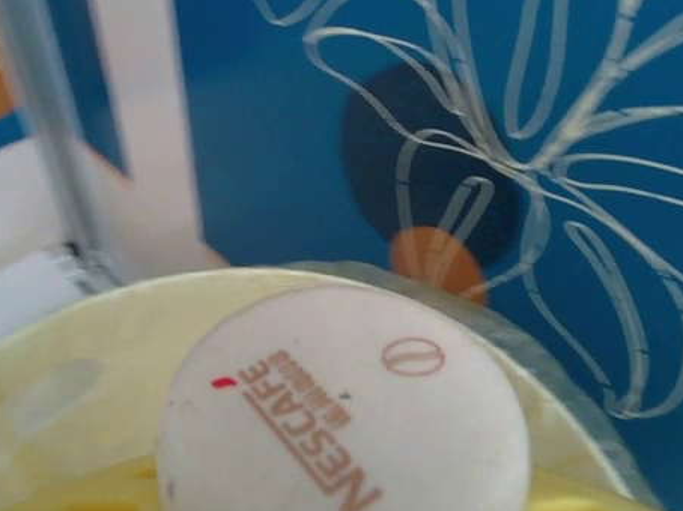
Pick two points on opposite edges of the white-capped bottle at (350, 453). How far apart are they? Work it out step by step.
True size ≈ 3.8 cm
Edge pixels: (157, 453), (527, 453)
Size in the image = 527 - 157 = 370 px
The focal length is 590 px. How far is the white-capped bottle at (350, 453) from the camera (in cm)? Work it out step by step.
Distance = focal length · true size / size in the image = 590 · 3.8 / 370 = 6.1 cm
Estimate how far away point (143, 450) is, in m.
0.305
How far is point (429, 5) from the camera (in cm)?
23.5
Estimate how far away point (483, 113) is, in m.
0.241
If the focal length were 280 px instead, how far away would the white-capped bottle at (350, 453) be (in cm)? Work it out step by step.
Distance = focal length · true size / size in the image = 280 · 3.8 / 370 = 2.9 cm
